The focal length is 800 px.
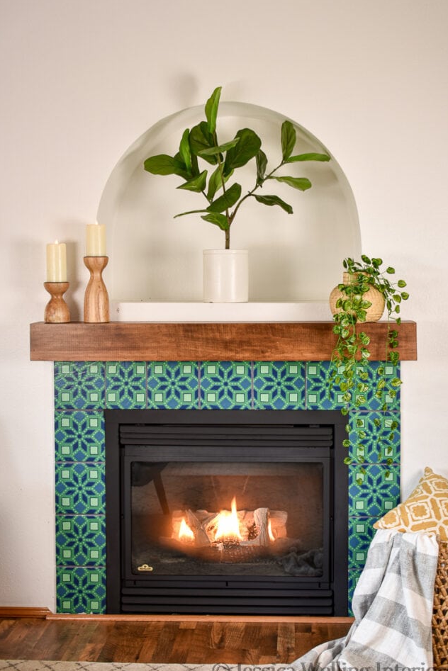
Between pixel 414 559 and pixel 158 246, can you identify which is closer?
pixel 414 559

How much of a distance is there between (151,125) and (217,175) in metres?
0.33

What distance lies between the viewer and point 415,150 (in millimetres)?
2774

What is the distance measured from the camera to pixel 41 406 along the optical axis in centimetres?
292

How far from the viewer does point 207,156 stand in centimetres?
272

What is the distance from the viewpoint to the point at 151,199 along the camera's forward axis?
3150mm

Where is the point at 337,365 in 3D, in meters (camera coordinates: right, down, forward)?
(0.37, 0.10, 2.62)

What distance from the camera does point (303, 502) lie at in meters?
2.96

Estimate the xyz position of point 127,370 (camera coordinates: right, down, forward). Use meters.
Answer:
(-0.34, 0.12, 2.88)

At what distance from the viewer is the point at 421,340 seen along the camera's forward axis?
2.83 m

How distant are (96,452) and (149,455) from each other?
0.62 feet

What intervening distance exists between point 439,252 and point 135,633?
170cm

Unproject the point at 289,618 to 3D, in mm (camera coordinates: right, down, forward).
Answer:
(238, 1025, 2912)

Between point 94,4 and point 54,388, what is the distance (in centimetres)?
136

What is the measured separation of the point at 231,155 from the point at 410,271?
0.74 metres

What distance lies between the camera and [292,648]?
8.73 feet

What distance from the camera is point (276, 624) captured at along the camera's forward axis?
2.88m

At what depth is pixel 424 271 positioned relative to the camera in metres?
2.80

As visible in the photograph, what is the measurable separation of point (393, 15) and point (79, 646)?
7.85 ft
